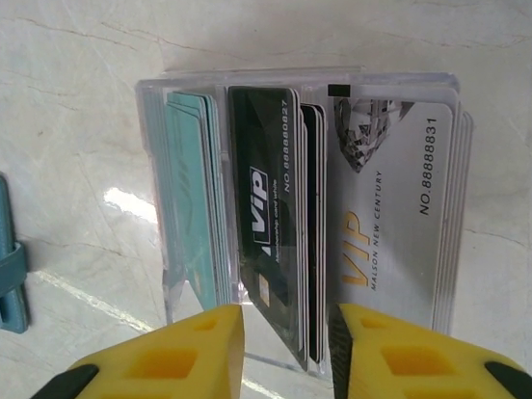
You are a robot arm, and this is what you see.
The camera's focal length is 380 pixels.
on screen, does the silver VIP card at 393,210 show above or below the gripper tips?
above
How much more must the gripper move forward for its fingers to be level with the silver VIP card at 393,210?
2.3 centimeters
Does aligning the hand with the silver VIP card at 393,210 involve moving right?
yes
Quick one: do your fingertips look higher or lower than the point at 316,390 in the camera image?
higher
